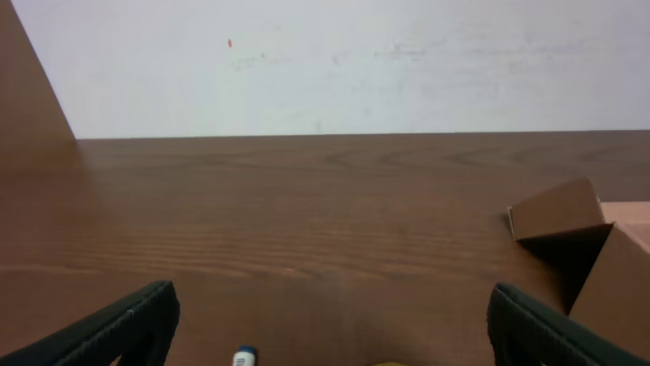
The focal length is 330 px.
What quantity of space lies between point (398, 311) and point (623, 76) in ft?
1.726

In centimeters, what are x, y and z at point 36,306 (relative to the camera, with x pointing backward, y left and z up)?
(-30.7, 27.4, -11.5)

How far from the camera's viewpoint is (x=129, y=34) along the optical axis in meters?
0.531

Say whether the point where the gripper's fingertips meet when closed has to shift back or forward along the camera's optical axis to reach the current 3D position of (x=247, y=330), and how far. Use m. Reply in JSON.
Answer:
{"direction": "forward", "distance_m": 0.179}

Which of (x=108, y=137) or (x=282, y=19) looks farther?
(x=108, y=137)

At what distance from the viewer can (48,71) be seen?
1.895 ft

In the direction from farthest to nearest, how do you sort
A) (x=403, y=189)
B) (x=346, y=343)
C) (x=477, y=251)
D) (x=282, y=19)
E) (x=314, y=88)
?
(x=314, y=88)
(x=282, y=19)
(x=403, y=189)
(x=477, y=251)
(x=346, y=343)

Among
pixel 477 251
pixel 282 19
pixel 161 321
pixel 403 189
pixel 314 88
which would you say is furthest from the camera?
pixel 314 88

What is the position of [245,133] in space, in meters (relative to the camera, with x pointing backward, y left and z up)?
(-0.607, 0.151, 0.092)

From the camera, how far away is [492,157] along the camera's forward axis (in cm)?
50.7

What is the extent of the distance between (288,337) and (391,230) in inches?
6.54

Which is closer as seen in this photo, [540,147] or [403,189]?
[403,189]

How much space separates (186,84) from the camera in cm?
56.7

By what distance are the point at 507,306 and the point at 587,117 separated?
61.1 cm

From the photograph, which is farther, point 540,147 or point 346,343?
point 540,147

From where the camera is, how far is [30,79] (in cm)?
56.4

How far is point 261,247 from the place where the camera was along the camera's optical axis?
362 millimetres

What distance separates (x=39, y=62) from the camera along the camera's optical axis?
1.872 ft

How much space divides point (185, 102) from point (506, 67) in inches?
21.07

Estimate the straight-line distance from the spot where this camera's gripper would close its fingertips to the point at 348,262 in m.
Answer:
0.246

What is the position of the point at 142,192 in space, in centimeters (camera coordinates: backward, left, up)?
(-47.4, 26.7, -1.3)

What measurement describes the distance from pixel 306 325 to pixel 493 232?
0.229m

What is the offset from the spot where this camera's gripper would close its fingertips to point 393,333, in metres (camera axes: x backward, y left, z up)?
(-0.170, -0.054, -0.088)

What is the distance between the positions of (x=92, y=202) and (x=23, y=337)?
0.711 ft

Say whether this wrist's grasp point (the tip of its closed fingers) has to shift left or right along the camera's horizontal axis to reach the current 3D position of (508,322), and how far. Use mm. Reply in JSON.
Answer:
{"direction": "right", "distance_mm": 47}

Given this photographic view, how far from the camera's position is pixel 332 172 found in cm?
49.4

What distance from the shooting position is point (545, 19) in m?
0.469
